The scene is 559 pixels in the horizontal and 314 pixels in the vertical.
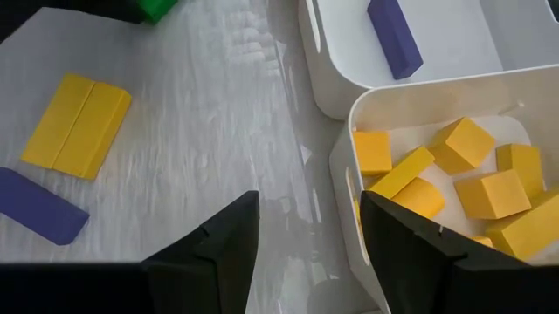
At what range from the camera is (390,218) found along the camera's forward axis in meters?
0.080

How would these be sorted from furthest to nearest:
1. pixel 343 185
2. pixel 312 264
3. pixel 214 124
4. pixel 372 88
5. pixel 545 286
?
pixel 214 124
pixel 312 264
pixel 343 185
pixel 372 88
pixel 545 286

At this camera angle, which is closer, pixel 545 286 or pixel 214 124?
pixel 545 286

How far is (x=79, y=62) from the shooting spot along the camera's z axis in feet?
0.799

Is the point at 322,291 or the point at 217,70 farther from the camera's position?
the point at 217,70

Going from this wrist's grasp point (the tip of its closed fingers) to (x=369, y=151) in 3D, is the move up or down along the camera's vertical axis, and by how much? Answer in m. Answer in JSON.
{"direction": "up", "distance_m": 0.023}

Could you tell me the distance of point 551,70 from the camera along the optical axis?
17.6cm

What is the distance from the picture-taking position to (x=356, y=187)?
16.0 cm

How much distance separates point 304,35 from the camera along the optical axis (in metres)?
0.242

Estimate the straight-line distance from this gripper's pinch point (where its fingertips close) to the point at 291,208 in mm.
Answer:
118

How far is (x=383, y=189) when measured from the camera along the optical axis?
0.665ft

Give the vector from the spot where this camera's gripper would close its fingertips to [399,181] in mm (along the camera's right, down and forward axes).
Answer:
(78, -1, 95)

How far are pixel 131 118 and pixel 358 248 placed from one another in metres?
0.204

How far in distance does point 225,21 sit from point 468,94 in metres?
0.208

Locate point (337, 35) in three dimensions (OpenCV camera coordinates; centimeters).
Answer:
(5.5, -11.2, 25.8)

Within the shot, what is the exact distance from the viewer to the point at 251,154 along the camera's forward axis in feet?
0.763

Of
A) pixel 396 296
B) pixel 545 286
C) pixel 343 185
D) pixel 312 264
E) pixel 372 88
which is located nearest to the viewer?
pixel 545 286

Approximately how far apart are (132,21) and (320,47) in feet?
0.492

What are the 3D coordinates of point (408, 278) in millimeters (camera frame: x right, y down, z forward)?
(34, 31, 73)

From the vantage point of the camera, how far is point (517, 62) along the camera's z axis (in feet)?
0.806

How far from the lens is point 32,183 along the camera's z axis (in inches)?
8.42

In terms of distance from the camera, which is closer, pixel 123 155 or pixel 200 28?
pixel 123 155

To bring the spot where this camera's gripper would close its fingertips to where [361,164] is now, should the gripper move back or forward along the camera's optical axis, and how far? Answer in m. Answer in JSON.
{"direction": "forward", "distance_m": 0.091}

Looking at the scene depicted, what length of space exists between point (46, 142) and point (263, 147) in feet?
0.542

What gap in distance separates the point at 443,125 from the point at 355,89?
0.392ft

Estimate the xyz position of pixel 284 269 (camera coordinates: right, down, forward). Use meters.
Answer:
(0.005, 0.085, 0.214)

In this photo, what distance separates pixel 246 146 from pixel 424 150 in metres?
0.137
